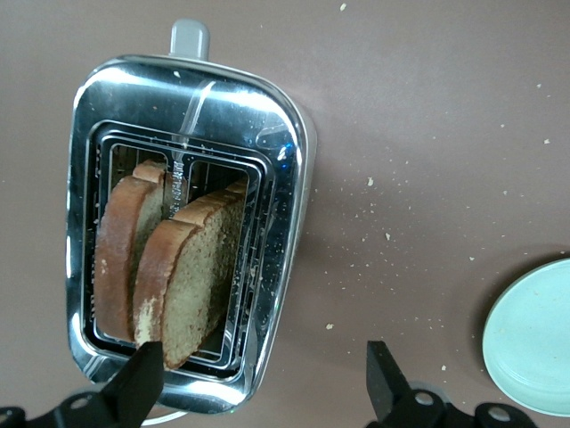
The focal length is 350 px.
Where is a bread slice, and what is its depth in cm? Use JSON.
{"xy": [184, 275], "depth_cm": 19.9}
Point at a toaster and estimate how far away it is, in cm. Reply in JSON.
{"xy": [220, 125], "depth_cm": 19.9}
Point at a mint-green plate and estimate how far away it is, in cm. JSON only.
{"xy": [527, 327], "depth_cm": 39.4}
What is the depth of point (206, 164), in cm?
22.0
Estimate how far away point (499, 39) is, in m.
0.331
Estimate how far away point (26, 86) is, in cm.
39.0
